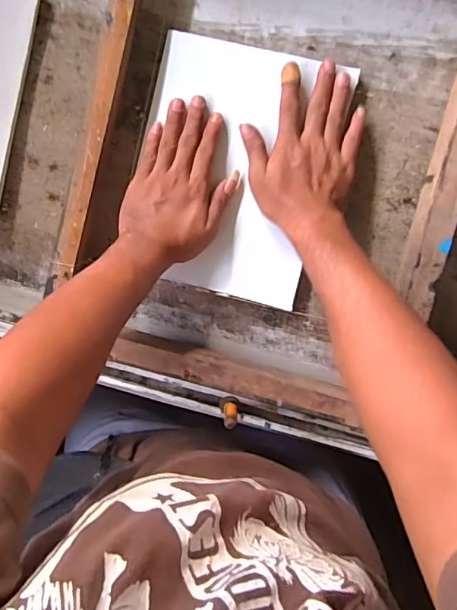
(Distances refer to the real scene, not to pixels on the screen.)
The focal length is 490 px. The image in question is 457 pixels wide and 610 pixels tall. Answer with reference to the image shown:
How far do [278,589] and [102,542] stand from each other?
0.120 m

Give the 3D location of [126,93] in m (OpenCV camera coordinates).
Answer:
(-0.116, -0.243, 0.510)

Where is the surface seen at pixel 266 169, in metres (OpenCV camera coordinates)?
(0.038, -0.147, 0.503)

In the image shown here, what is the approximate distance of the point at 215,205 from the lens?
1.712 feet

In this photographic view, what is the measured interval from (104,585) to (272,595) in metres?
0.113

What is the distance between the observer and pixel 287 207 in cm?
50.2

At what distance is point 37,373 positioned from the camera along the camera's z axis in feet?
1.094

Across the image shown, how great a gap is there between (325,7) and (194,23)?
142mm

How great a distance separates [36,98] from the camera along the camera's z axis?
0.507 metres

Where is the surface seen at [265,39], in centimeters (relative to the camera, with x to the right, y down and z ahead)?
(4.0, -29.6, 50.3)

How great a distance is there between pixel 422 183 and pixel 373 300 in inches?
7.37

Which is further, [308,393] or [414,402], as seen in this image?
[308,393]

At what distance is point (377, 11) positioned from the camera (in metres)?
0.492

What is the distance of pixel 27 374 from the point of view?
1.078 feet

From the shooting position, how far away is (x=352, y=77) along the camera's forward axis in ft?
1.632

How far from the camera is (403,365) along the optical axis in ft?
1.339

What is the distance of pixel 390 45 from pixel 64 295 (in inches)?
16.80

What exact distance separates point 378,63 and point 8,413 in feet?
1.609

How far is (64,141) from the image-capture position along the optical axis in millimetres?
527
